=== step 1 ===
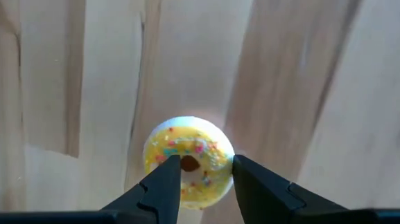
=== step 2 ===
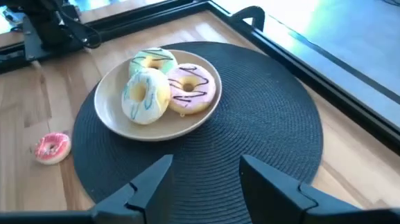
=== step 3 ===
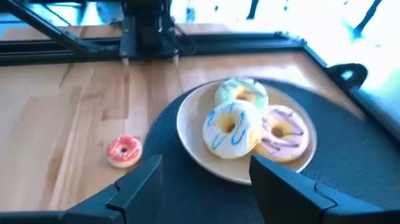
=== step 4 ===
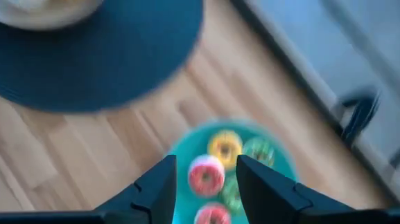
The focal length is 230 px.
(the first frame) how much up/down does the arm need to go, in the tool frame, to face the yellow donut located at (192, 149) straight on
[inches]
0.3 in up
